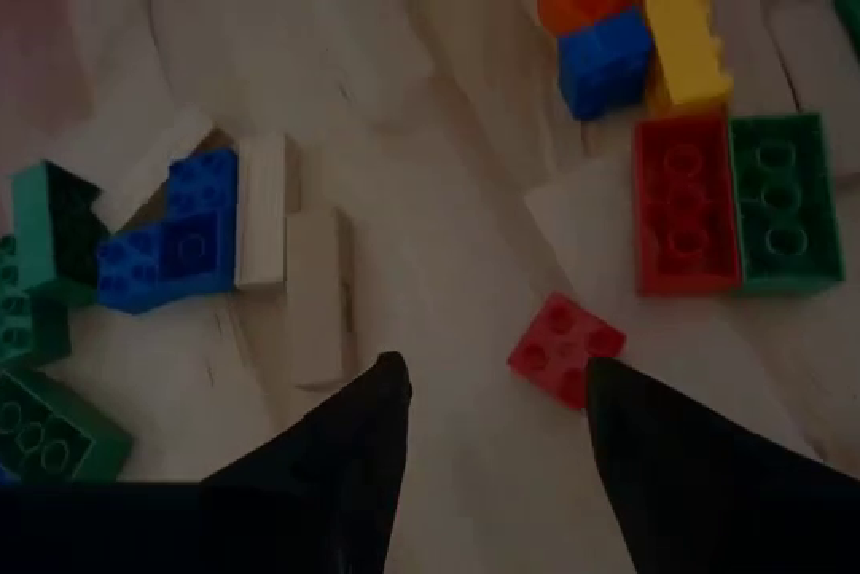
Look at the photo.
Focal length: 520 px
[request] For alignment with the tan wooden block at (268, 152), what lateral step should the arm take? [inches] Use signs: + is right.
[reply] -3.9
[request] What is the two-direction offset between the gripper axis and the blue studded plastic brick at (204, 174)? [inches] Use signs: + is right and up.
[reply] (-5.0, 1.0)
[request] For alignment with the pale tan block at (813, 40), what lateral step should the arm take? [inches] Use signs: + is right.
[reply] 5.1
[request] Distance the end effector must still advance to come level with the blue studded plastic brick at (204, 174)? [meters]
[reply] 0.143
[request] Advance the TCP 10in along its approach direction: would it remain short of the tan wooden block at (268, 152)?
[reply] nope
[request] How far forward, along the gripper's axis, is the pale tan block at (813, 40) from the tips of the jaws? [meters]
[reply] 0.127
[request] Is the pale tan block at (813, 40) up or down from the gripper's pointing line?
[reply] up
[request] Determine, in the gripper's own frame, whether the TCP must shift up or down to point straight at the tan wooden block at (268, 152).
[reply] up
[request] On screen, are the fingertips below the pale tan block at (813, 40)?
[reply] yep
